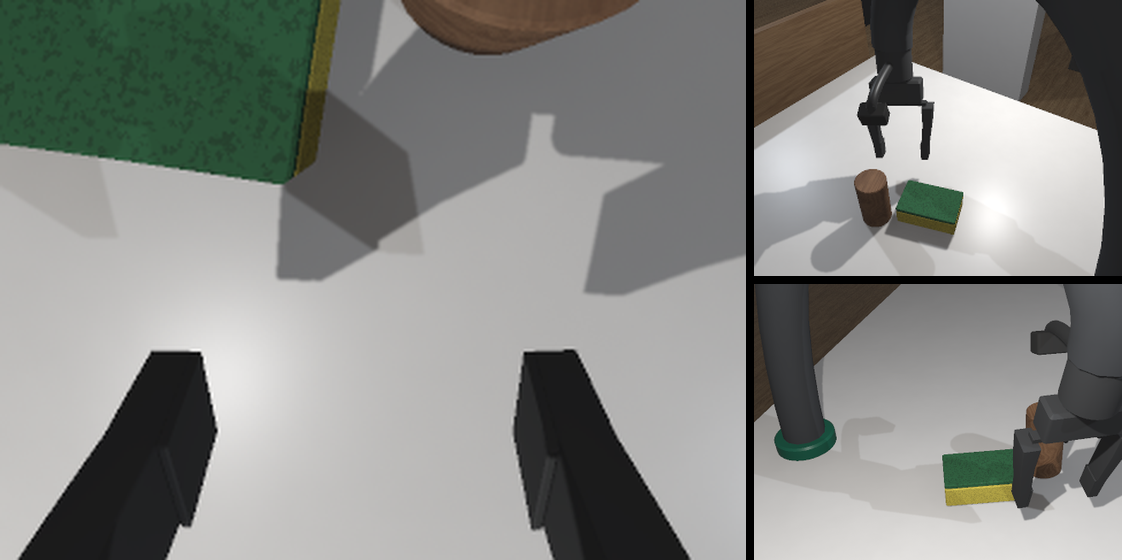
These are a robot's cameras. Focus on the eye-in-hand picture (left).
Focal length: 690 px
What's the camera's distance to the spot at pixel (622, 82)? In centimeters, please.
16.9
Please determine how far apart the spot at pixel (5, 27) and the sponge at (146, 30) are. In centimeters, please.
4.0
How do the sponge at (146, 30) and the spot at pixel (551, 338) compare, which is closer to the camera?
sponge at (146, 30)
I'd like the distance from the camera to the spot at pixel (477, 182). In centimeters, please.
18.1
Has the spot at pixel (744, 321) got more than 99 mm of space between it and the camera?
Yes
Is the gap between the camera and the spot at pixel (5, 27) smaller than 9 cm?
No
